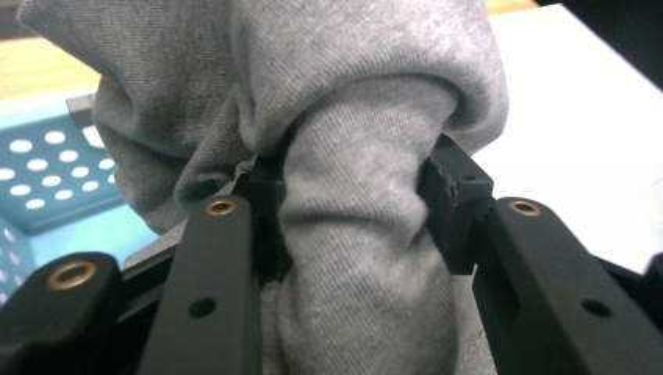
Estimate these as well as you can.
depth to the point at column 28, row 82	33.2cm.
estimated depth of the point at column 601, row 358	4.7cm.
distance from camera to the point at column 515, row 27	49.7cm.
true distance the point at column 515, row 27 to the point at column 28, row 82	60.7cm.
true distance the point at column 559, row 125 to the point at column 288, row 297	43.3cm.
